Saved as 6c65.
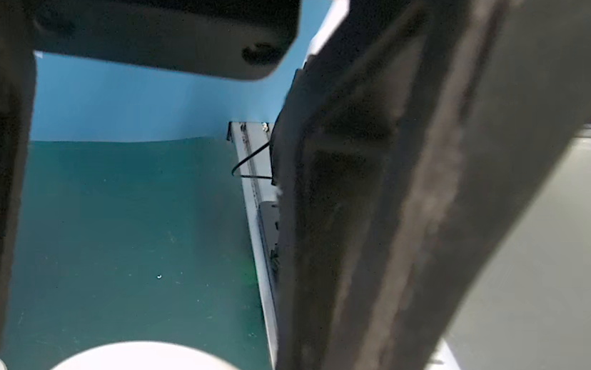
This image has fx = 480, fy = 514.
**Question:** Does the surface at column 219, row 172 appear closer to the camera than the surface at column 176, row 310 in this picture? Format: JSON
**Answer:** {"estimate": false}

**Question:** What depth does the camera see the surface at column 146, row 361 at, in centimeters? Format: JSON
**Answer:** {"estimate_cm": 7.0}

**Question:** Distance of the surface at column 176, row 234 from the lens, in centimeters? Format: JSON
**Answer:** {"estimate_cm": 42.6}

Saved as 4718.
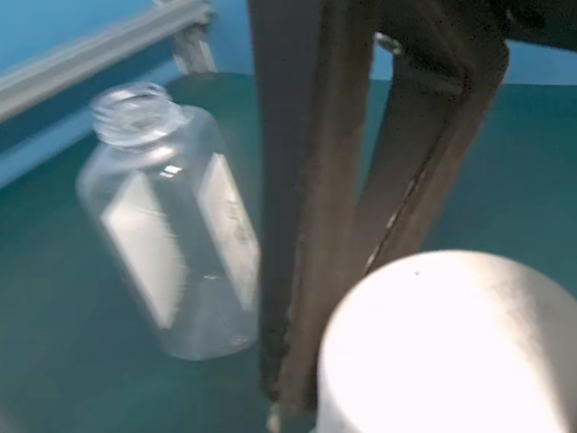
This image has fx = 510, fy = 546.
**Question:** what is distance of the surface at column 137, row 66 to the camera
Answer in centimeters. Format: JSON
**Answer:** {"estimate_cm": 76.5}

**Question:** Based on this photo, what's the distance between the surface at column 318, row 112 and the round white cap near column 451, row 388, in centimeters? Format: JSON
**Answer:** {"estimate_cm": 3.7}

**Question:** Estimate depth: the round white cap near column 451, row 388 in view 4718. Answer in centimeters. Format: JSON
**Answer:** {"estimate_cm": 6.3}

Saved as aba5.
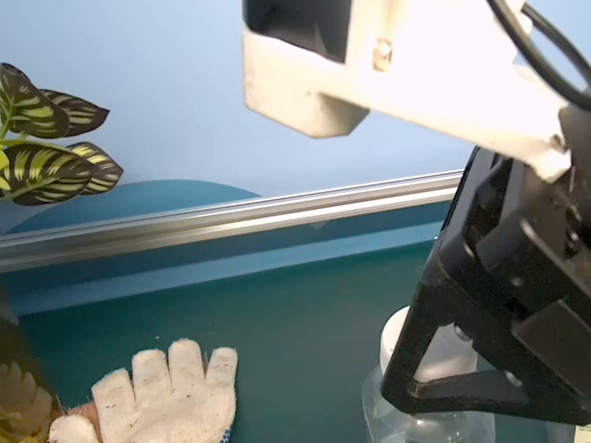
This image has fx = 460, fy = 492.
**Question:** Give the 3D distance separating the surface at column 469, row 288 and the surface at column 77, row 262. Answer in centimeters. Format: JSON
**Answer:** {"estimate_cm": 56.3}

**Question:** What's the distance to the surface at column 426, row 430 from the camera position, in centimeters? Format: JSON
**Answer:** {"estimate_cm": 17.6}

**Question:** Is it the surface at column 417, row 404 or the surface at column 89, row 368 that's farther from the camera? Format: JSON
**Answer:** {"estimate": "surface at column 89, row 368"}

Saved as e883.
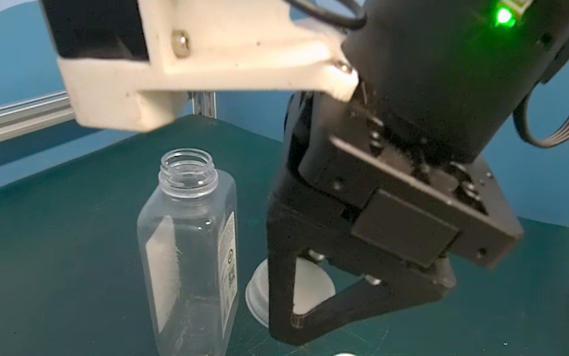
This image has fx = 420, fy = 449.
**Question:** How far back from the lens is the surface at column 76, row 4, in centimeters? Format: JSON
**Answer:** {"estimate_cm": 12.2}

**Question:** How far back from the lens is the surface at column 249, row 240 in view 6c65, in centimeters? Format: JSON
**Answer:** {"estimate_cm": 43.8}

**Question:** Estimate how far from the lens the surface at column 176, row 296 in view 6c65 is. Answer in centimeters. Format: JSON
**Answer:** {"estimate_cm": 35.8}

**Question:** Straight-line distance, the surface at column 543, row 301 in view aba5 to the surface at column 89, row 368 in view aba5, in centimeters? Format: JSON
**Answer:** {"estimate_cm": 47.3}

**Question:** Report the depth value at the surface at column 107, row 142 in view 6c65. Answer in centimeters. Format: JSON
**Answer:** {"estimate_cm": 55.6}

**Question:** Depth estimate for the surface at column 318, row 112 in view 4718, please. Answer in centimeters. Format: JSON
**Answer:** {"estimate_cm": 6.6}

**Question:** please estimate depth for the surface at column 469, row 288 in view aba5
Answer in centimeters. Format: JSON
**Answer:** {"estimate_cm": 11.7}

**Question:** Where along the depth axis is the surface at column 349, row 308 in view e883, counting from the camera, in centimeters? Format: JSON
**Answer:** {"estimate_cm": 15.4}

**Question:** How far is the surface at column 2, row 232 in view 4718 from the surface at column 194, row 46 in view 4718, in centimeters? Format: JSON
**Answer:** {"estimate_cm": 37.5}

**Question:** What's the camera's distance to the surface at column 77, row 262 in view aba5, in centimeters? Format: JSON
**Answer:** {"estimate_cm": 60.5}

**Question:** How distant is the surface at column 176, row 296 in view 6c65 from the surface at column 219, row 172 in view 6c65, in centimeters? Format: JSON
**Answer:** {"estimate_cm": 19.9}

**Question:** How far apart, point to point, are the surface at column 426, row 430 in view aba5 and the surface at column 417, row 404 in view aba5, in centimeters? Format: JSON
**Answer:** {"estimate_cm": 3.0}

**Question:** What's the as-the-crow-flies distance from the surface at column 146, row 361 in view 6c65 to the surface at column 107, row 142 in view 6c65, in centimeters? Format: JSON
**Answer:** {"estimate_cm": 53.0}

